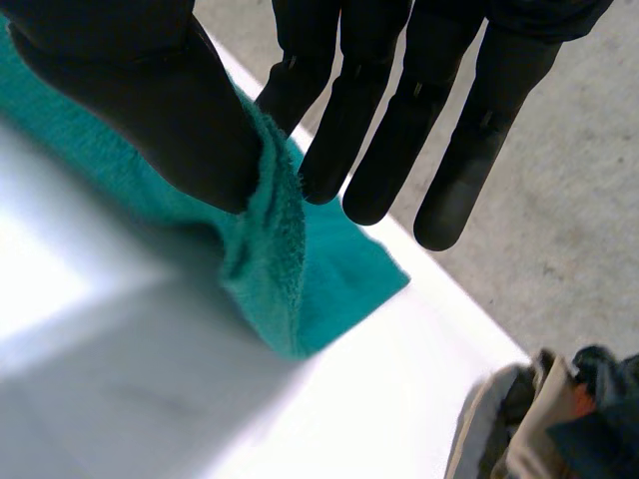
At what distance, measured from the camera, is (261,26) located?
2.203ft

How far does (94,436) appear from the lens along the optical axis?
0.135 metres

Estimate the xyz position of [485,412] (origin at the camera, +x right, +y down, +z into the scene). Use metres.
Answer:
(0.133, 0.138, 0.305)

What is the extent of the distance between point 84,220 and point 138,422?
0.353 ft

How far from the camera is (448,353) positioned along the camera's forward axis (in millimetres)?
366

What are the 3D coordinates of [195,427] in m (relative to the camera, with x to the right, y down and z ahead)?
(-0.050, 0.079, 0.161)

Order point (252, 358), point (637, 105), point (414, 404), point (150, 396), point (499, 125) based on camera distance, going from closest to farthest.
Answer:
1. point (499, 125)
2. point (150, 396)
3. point (252, 358)
4. point (414, 404)
5. point (637, 105)

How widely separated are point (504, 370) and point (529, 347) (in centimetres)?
28.1

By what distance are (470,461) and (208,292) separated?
0.204 meters

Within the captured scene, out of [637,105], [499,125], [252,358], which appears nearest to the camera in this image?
[499,125]

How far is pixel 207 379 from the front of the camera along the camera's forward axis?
0.592 ft

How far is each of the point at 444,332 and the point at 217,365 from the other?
0.274 m

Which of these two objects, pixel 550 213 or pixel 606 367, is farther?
pixel 550 213

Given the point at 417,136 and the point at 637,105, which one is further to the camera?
the point at 637,105

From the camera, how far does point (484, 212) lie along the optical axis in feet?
1.867

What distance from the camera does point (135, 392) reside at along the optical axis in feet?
0.508

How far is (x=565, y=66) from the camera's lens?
0.501 metres

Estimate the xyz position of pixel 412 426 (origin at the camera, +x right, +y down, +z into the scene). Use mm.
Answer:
(63, 125, 256)

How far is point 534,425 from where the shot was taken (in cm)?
25.6

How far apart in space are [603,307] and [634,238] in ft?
0.328

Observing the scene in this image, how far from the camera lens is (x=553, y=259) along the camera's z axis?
54.0cm

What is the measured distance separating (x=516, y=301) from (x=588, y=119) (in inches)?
10.31
